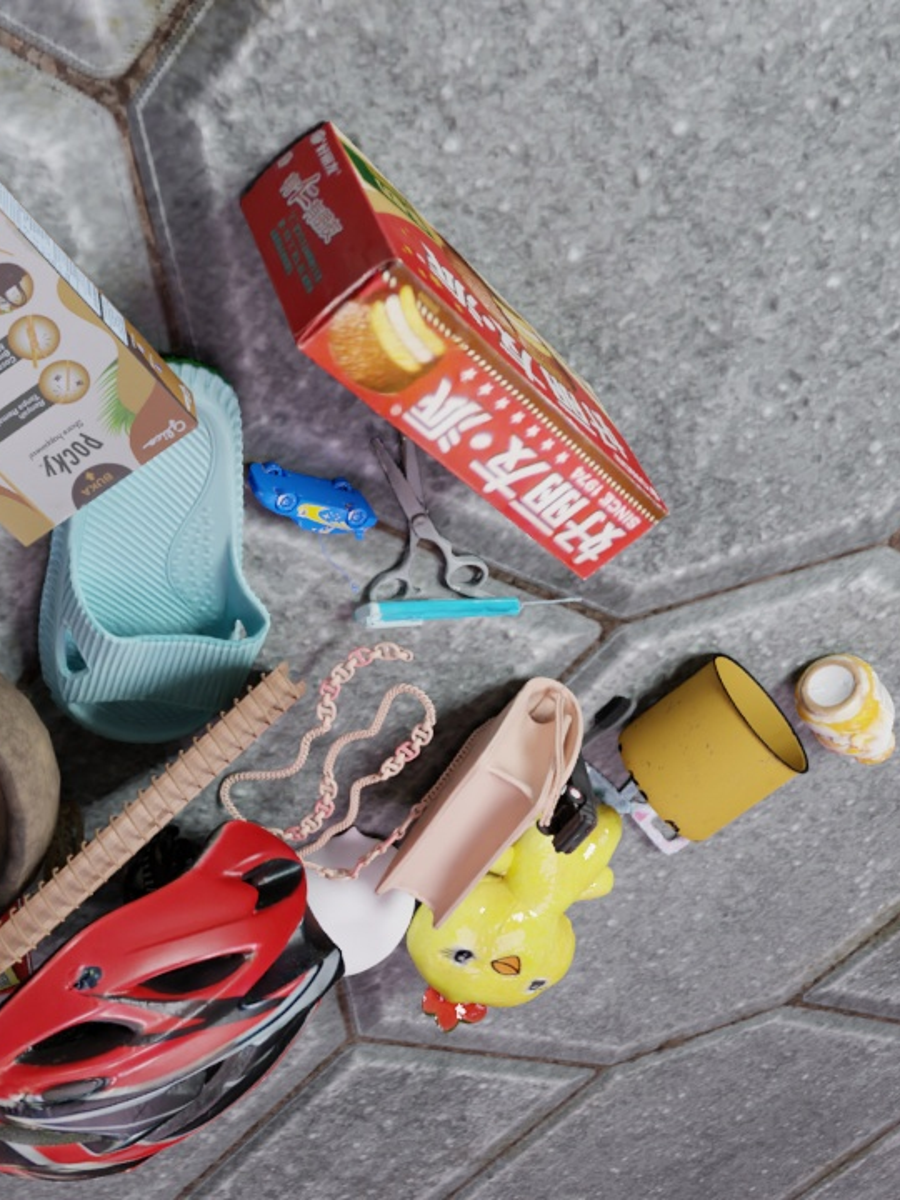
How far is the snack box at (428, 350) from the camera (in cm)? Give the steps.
Endpoints: (258, 177), (624, 548)
Real span ≈ 25.0 cm
Span in the image = √((624 − 258)² + (548 − 177)²) = 521 px
Focal length ≈ 1530 px
Distance = focal length × real span / span in the image = 1530 × 25.0 / 521 = 73.4 cm
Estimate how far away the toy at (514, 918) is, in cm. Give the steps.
Endpoints: (416, 969), (623, 823)
Real span ≈ 18.7 cm
Span in the image = √((623 − 416)² + (969 − 823)²) = 253 px
Distance = focal length × real span / span in the image = 1530 × 18.7 / 253 = 113.1 cm
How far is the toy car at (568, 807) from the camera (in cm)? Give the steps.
Endpoints: (586, 760), (543, 833)
Real span ≈ 5.8 cm
Span in the image = √((586 − 543)² + (833 − 760)²) = 85 px
Distance = focal length × real span / span in the image = 1530 × 5.8 / 85 = 104.4 cm
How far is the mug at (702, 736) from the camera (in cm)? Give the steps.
Endpoints: (647, 804), (781, 710)
Real span ≈ 11.4 cm
Span in the image = √((781 − 647)² + (804 − 710)²) = 164 px
Distance = focal length × real span / span in the image = 1530 × 11.4 / 164 = 106.4 cm
